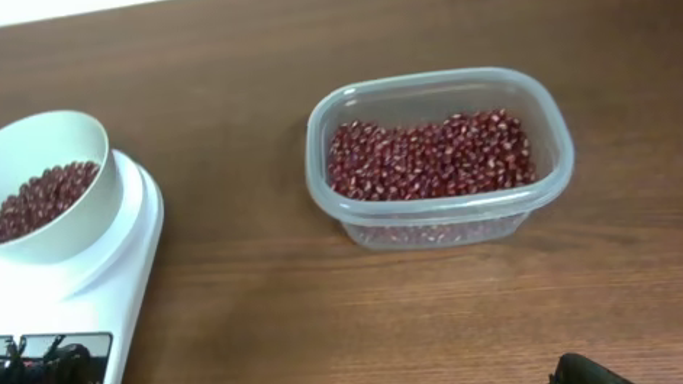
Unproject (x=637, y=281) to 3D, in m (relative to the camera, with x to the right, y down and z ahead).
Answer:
(0.188, 0.057, 0.303)

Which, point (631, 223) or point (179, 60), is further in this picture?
point (179, 60)

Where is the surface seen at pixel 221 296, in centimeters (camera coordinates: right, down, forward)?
(-8.6, 7.4, 33.2)

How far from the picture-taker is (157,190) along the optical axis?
0.375 metres

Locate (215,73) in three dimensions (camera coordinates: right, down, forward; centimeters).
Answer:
(-13.4, -12.5, 49.5)

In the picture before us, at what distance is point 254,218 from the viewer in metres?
0.370

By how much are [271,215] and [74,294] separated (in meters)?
0.150

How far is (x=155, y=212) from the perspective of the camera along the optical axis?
358 millimetres

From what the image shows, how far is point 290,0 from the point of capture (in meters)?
0.566

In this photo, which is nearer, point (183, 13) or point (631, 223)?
point (631, 223)

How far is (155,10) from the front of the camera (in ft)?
1.944

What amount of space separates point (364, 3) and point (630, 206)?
1.154 ft

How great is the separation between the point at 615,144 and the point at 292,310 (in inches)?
11.01

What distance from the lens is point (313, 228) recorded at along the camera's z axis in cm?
35.7

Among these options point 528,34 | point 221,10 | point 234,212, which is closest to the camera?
point 234,212

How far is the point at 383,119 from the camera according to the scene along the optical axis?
0.349m

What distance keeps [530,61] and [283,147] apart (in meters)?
0.243

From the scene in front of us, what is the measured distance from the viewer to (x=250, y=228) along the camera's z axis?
0.365 meters

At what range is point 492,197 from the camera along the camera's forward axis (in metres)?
0.264

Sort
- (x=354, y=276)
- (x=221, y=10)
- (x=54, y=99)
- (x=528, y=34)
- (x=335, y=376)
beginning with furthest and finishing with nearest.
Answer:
(x=221, y=10) → (x=54, y=99) → (x=528, y=34) → (x=354, y=276) → (x=335, y=376)

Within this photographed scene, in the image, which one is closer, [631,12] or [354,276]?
[354,276]

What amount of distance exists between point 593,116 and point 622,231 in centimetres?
11.3

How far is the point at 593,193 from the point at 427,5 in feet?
0.937
